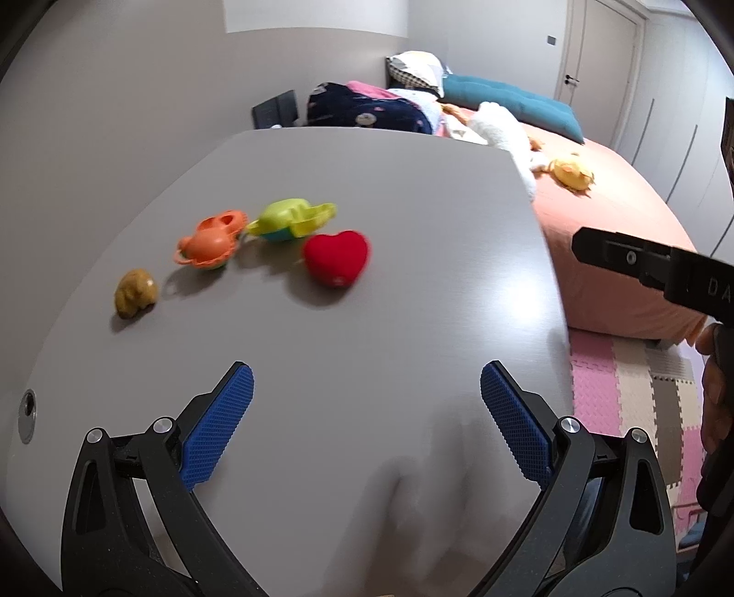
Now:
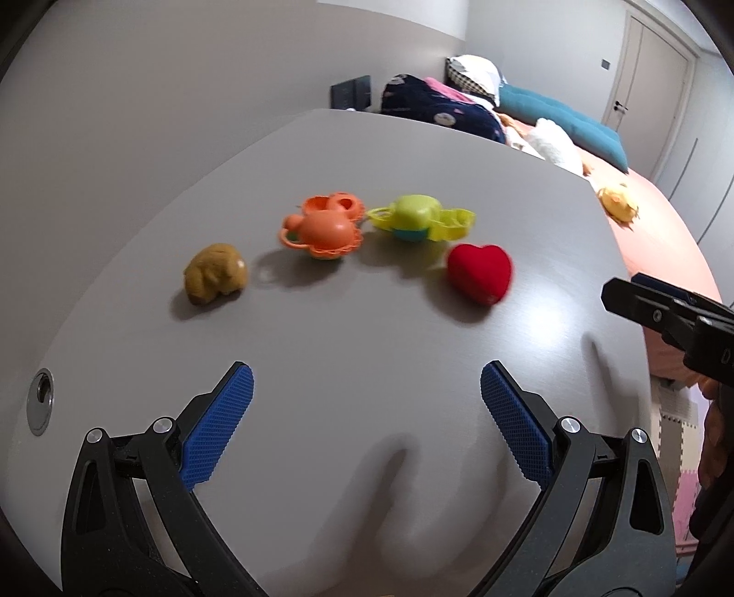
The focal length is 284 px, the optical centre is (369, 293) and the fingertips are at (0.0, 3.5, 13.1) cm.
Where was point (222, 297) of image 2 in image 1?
[141, 311]
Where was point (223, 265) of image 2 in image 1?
[135, 284]
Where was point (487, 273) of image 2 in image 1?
[333, 257]
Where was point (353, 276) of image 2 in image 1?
[233, 280]
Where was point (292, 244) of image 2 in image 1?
[182, 261]
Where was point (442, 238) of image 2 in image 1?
[304, 234]
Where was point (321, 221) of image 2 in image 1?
[203, 238]
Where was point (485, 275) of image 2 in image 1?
[330, 260]
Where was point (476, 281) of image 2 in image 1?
[322, 266]
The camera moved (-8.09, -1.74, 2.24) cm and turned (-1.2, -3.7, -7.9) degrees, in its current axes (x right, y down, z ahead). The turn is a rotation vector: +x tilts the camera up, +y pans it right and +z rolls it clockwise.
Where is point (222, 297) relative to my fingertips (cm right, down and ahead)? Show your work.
In image 1: (141, 311)
Lens distortion: too large to triangulate
Depth ≈ 17.5 cm
Right of the camera ≈ -10.0 cm
Down from the camera ≈ 0.3 cm
Offset = (right, down, depth) − fingertips = (-10.0, 0.3, 17.5) − (0.0, 3.5, 13.1) = (-10.0, -3.2, 4.4) cm
If I closed now, would that point be between the fingertips? no
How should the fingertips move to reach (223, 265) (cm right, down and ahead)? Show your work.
In image 1: (135, 284)
Lens distortion: too large to triangulate
Depth ≈ 15.6 cm
Right of the camera ≈ -8.8 cm
Down from the camera ≈ -1.7 cm
Offset = (right, down, depth) − fingertips = (-8.8, -1.7, 15.6) − (0.0, 3.5, 13.1) = (-8.8, -5.2, 2.5) cm
If I closed now, would that point be between the fingertips? no
